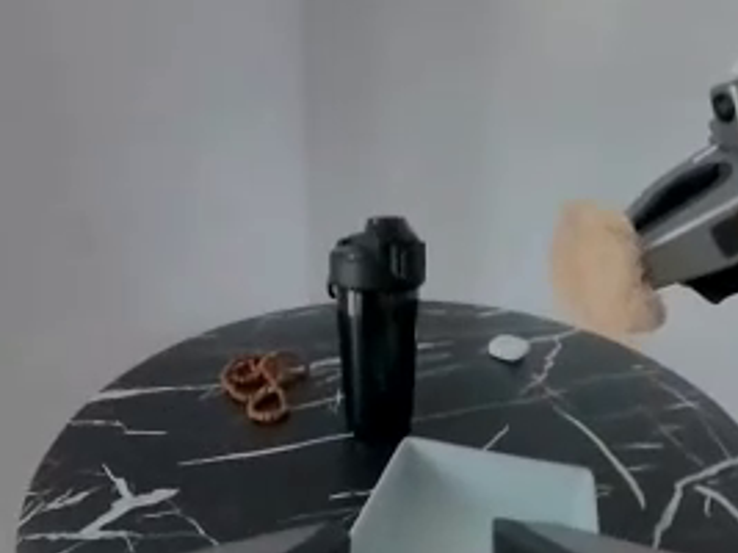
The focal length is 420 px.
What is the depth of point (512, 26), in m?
0.803
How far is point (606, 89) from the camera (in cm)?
77.6
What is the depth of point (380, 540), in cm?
27.6
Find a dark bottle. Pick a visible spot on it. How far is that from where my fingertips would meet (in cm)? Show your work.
Where the fingertips would meet: at (448, 509), depth ≈ 11.0 cm
Dark bottle: at (377, 327), depth ≈ 36.4 cm
Forward = object depth - fingertip depth = 36.4 - 11.0 = 25.4 cm
Right of the fingertips ≈ -4.6 cm
Down from the fingertips ≈ -4.5 cm
Total distance = √(forward² + right² + down²) = √(25.4² + (-4.6)² + (-4.5)²) = 26.2 cm
